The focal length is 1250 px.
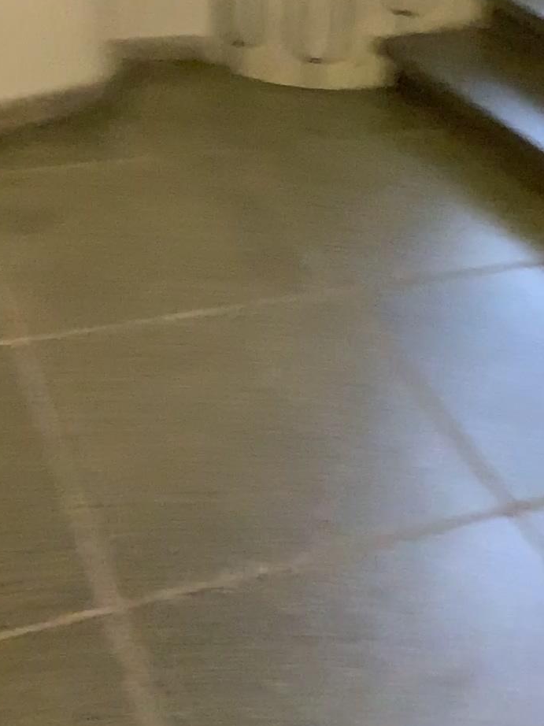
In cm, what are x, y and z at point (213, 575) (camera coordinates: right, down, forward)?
(-9, 32, 197)

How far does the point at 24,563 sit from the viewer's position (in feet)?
6.43

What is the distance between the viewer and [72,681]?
5.86 ft

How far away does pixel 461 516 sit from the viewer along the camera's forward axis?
83.1 inches

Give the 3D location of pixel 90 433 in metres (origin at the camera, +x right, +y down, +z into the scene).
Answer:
(-0.32, 0.12, 2.23)

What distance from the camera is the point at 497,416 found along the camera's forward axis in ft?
7.70

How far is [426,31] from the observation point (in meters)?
3.77

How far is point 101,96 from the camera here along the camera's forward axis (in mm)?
3452

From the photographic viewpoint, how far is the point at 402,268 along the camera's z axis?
277 cm

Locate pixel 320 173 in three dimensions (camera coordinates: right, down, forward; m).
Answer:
(0.12, -0.48, 3.15)

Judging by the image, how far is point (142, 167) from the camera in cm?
312

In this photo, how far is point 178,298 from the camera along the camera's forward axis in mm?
2622
